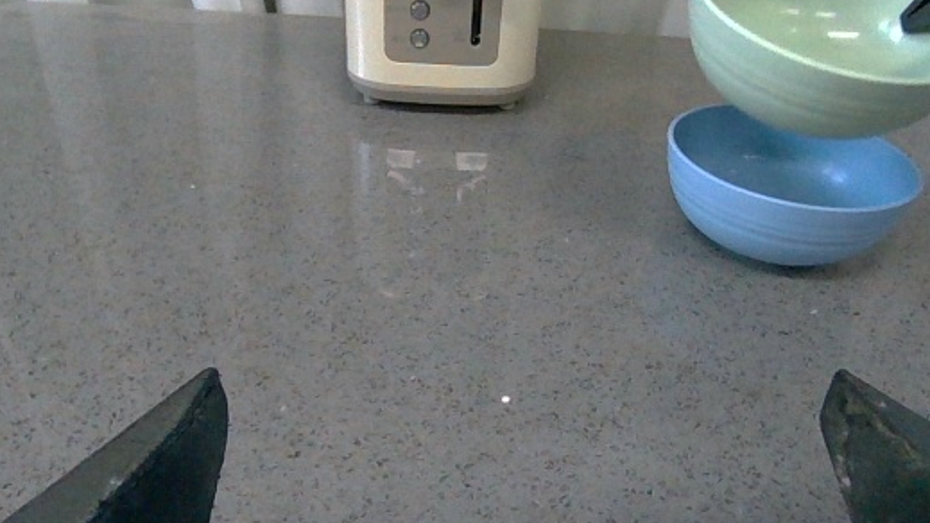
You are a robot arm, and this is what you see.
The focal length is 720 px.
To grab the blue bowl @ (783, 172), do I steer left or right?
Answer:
I'm going with right.
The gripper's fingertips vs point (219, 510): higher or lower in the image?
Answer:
The gripper's fingertips are higher in the image.
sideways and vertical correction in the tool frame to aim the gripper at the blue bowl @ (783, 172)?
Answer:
Move 214mm right and 127mm down.
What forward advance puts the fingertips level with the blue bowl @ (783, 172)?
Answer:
Approx. 359mm.
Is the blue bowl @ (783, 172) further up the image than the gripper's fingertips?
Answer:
Yes.
